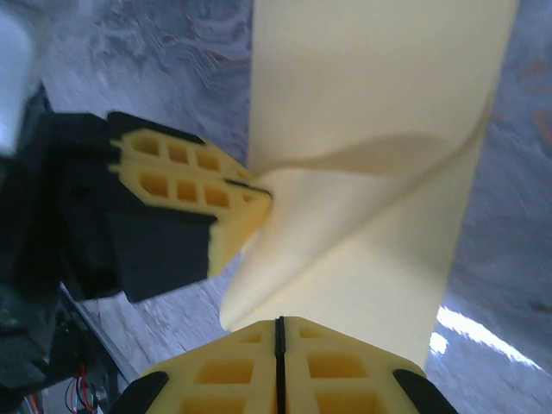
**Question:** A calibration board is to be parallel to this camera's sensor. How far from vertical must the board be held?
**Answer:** approximately 45 degrees

